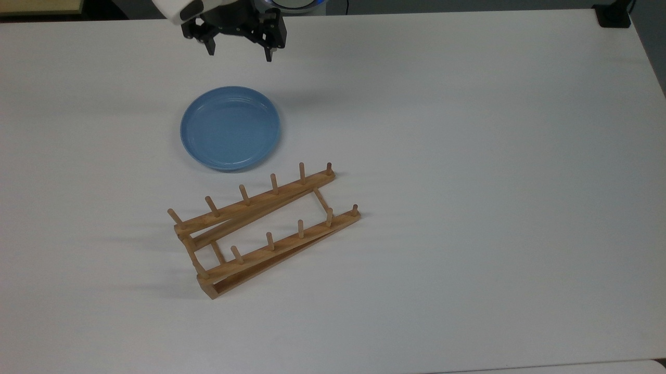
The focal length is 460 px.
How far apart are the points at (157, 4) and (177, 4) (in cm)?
2.6
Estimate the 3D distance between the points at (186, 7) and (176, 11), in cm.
1.3
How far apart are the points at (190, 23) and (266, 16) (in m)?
0.114
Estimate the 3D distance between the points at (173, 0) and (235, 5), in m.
0.083
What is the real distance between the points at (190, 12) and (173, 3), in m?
0.023
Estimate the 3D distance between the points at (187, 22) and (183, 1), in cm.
13.4
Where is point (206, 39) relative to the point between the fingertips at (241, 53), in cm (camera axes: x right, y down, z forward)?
-4.4, -0.7, -4.5
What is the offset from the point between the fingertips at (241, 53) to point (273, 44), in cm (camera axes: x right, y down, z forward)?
5.8, 0.0, -4.4
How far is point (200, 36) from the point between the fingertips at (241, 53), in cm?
7.3
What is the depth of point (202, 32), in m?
0.702
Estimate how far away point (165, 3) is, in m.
0.543
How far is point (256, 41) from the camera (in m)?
0.684
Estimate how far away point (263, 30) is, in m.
0.698
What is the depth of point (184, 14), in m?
0.557
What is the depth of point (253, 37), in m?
0.676
